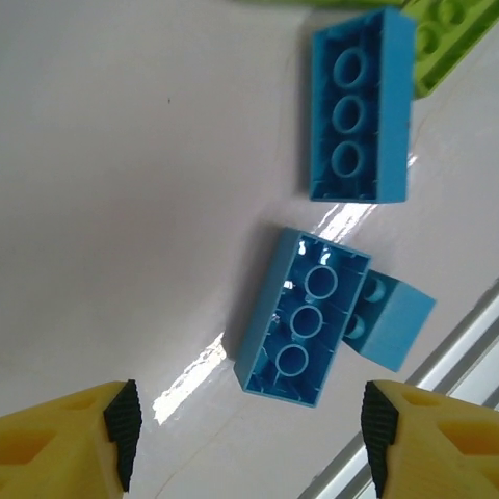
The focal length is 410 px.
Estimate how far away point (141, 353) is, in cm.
16.5
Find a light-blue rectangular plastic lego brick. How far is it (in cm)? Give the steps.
Location: (315, 278)
Endpoints: (270, 397), (328, 242)
Size in pixels = √((328 − 270)² + (397 − 242)²) = 165 px
Actual size ≈ 6.3 cm
Distance = focal length × actual size ÷ size in pixels = 410 × 6.3 ÷ 165 = 15.7 cm
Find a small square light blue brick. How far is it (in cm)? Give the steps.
Location: (391, 312)
Endpoints: (367, 358), (404, 283)
Size in pixels = √((404 − 367)² + (358 − 283)²) = 84 px
Actual size ≈ 3.1 cm
Distance = focal length × actual size ÷ size in pixels = 410 × 3.1 ÷ 84 = 15.1 cm
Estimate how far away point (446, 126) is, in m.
0.180
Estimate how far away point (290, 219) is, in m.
0.170
